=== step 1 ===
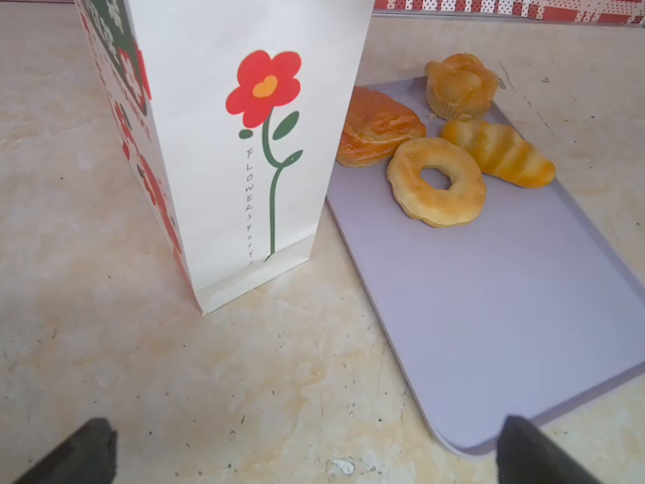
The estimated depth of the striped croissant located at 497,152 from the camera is 43.5 cm.
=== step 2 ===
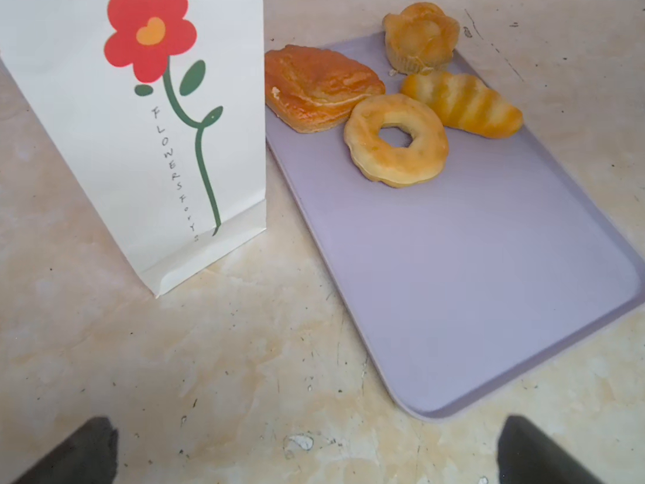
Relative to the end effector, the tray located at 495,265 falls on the right.
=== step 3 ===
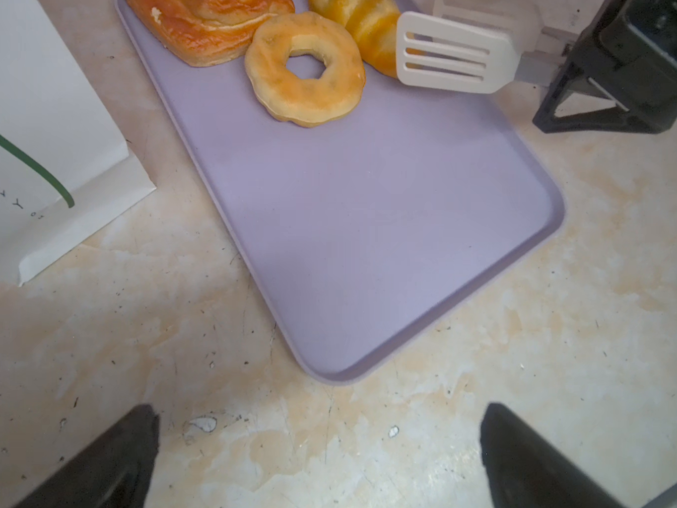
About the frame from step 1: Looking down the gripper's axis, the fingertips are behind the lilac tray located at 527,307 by 23.0 cm.
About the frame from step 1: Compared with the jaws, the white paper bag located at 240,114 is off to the left.
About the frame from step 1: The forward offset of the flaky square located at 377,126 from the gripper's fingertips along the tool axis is 35.1 cm.
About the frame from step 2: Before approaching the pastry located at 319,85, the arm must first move 1.8 cm right and 2.2 cm up.
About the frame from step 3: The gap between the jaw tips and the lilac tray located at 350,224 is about 18.5 cm.
